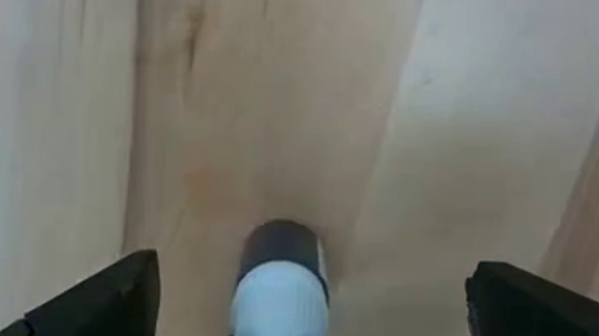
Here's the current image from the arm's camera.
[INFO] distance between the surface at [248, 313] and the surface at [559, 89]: 9.4 centimetres.
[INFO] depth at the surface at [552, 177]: 14.3 centimetres.
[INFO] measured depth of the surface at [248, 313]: 11.6 centimetres.
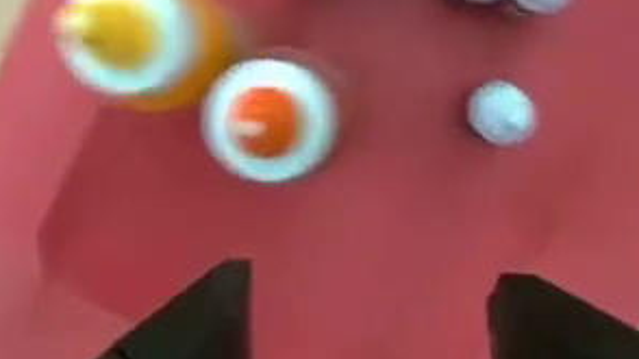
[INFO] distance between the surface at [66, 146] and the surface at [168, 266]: 6.2 centimetres.
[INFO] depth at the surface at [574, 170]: 25.6 centimetres.
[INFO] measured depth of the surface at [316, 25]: 25.0 centimetres.
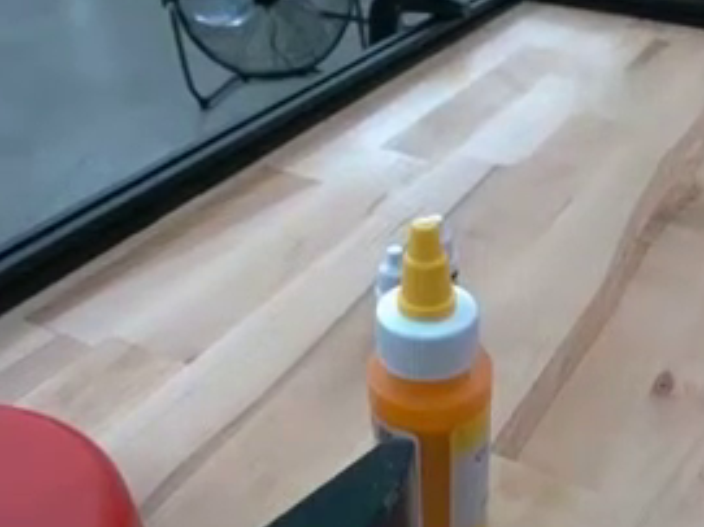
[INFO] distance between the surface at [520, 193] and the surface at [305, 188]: 12.8 centimetres.
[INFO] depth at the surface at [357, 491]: 9.0 centimetres.
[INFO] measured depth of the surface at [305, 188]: 51.8 centimetres.
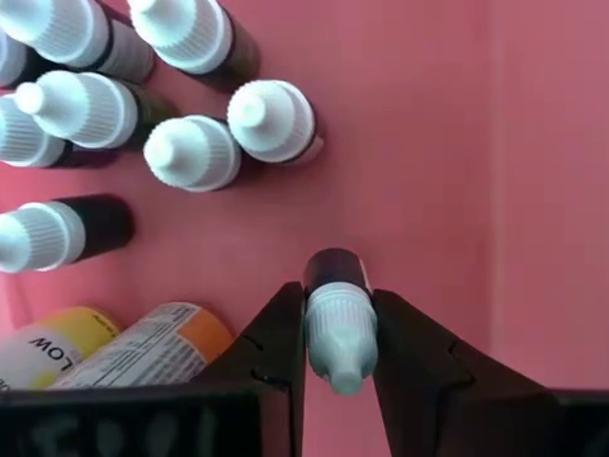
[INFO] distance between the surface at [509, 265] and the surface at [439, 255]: 2.0 centimetres.
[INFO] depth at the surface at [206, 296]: 13.6 centimetres.
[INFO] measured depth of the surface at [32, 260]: 9.8 centimetres.
